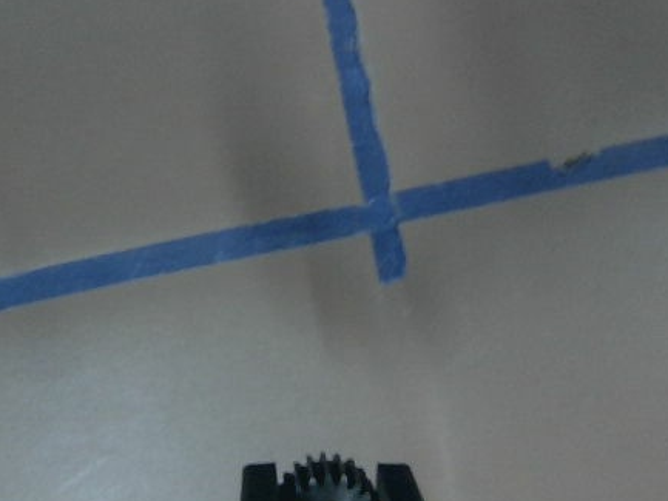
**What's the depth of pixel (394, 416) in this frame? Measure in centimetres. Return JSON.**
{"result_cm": 23.1}

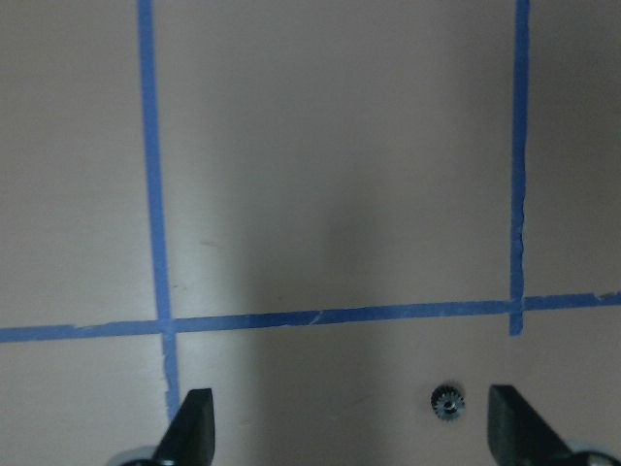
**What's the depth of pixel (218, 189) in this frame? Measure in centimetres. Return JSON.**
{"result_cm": 30.2}

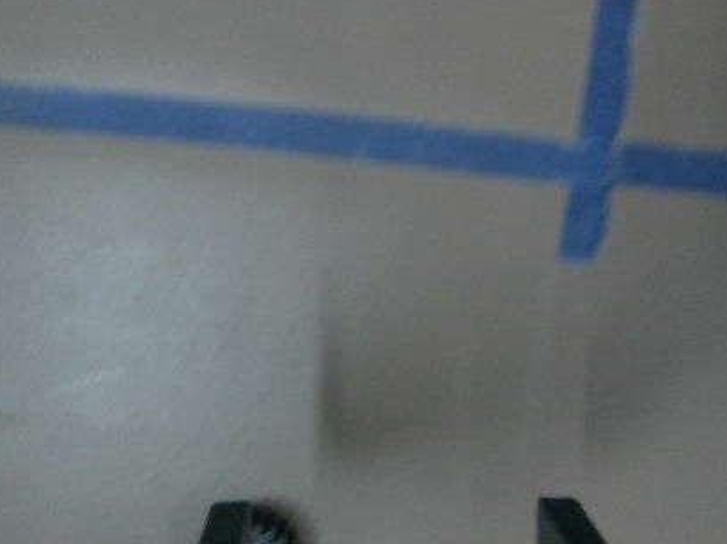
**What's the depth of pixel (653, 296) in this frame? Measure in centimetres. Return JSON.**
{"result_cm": 20.1}

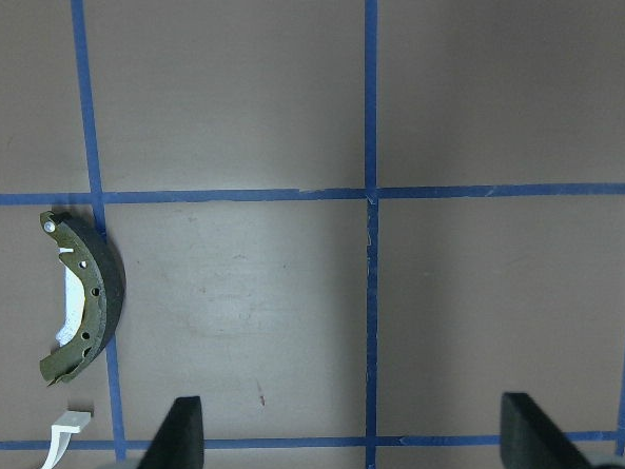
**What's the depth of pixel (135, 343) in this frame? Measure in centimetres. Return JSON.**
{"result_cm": 45.3}

